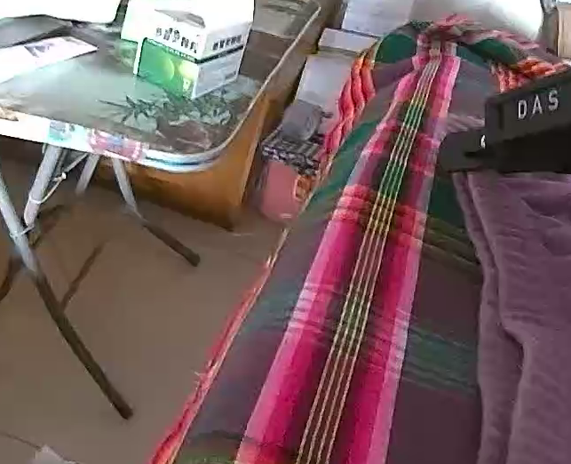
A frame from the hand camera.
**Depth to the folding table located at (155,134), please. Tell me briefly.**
It's 471 mm away.

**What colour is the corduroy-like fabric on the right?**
Dull purple.

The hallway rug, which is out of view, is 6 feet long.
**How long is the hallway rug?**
The hallway rug is 6 feet long.

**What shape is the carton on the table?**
The carton is box-shaped, with flat rectangular sides.

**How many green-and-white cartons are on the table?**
Just one.

